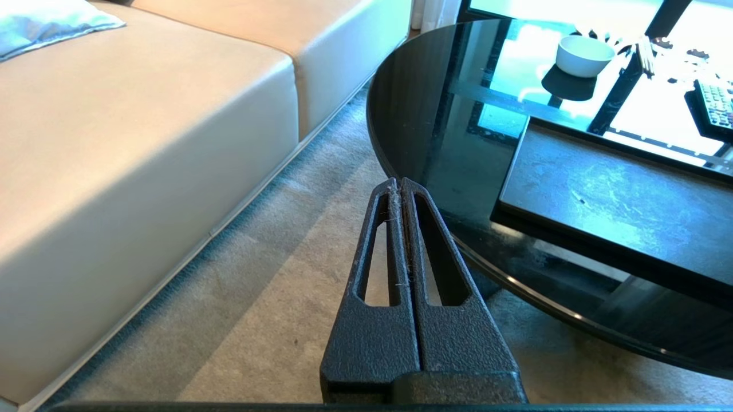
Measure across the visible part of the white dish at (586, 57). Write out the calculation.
True span ~ 10.4 cm
Endpoints: (557, 50), (608, 63)
Span in pixels = sqrt((608 - 557)**2 + (63 - 50)**2) = 53 px
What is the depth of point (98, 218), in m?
0.54
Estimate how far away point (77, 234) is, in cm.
52.3
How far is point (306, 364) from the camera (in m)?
0.79
